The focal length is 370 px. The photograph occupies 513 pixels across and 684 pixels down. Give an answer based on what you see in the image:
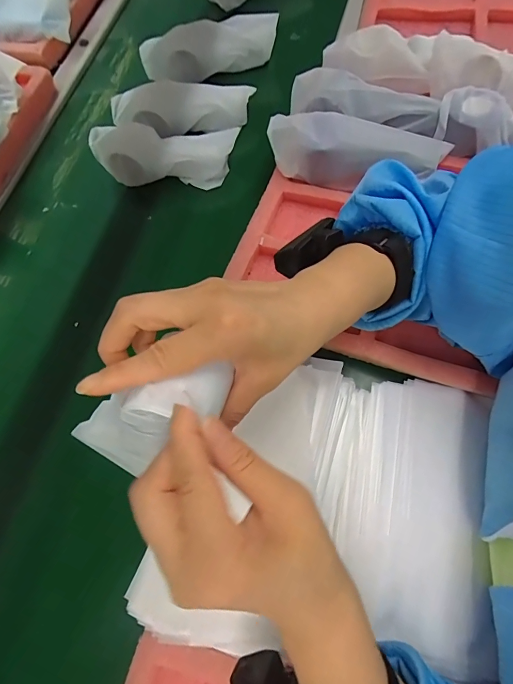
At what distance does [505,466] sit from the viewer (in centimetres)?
27.7

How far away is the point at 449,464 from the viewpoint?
13.46 inches

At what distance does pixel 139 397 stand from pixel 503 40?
2.351ft

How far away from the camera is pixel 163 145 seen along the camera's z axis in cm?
47.0

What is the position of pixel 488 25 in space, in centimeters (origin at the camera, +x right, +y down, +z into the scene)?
(33.0, -45.1, 52.3)

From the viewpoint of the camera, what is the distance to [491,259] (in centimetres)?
24.6

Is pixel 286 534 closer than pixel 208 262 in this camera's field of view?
Yes

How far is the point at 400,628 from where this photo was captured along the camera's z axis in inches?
11.73

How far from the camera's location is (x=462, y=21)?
1.746 ft

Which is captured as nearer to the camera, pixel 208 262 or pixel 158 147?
pixel 158 147

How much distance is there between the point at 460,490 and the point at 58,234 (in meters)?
0.60

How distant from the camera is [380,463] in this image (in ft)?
1.15

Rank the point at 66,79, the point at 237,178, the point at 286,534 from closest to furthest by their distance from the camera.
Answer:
the point at 286,534 < the point at 237,178 < the point at 66,79

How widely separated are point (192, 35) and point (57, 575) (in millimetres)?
916

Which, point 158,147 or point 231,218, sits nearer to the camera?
point 158,147

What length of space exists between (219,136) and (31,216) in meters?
0.34

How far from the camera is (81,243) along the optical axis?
1.843 ft

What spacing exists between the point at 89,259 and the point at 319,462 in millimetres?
474

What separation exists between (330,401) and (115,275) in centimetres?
43.4

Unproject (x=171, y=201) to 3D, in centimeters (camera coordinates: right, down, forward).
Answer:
(-12.4, -20.5, 53.8)

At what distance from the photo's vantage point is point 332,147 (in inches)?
15.92

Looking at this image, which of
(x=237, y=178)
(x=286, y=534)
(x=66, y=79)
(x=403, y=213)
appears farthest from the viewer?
(x=66, y=79)

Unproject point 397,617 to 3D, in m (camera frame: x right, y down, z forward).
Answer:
(0.116, 0.225, 0.302)
